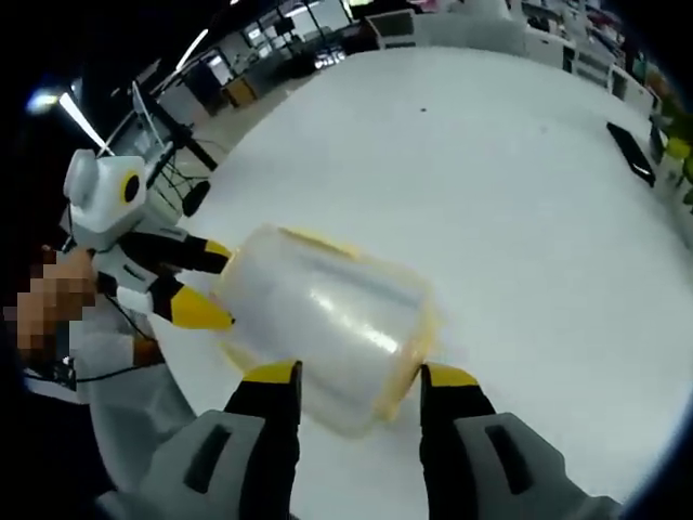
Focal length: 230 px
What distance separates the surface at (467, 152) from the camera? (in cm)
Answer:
approximately 24.6 cm
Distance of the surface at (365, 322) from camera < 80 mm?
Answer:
no
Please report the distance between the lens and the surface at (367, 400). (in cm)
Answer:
approximately 15.8 cm
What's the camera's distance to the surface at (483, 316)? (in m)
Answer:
approximately 0.167 m
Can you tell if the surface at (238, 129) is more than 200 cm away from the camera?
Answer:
yes
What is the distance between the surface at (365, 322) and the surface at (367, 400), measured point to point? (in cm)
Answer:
approximately 6.5 cm
